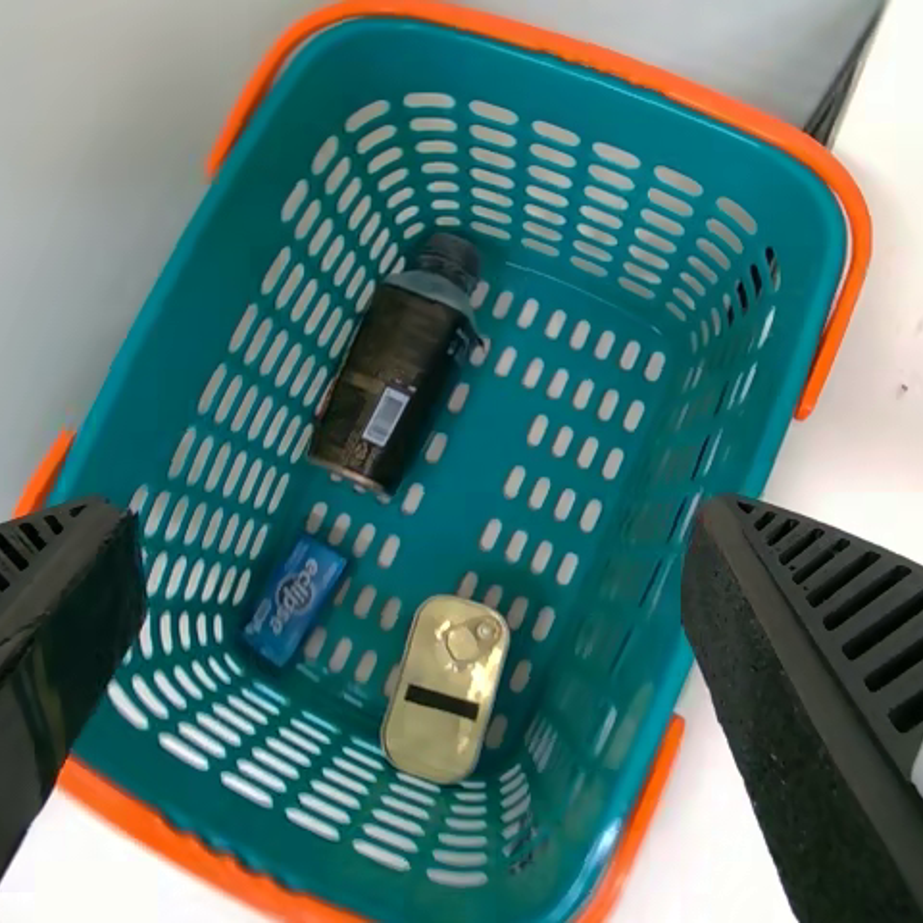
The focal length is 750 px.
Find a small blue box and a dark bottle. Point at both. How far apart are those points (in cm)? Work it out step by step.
Small blue box: pixel (293, 598), depth ≈ 46.5 cm
Dark bottle: pixel (397, 383), depth ≈ 43.9 cm
Gap in the image plane ≈ 14.7 cm
Depth gap = 46.5 - 43.9 = 2.6 cm
Total distance = √(gap in the image plane² + depth gap²) = √(14.7² + 2.6²) = 14.9 cm
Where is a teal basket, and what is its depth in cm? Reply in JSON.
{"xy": [560, 52], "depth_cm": 33.8}
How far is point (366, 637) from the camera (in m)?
0.480
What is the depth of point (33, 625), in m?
0.084
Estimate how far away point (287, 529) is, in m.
0.492
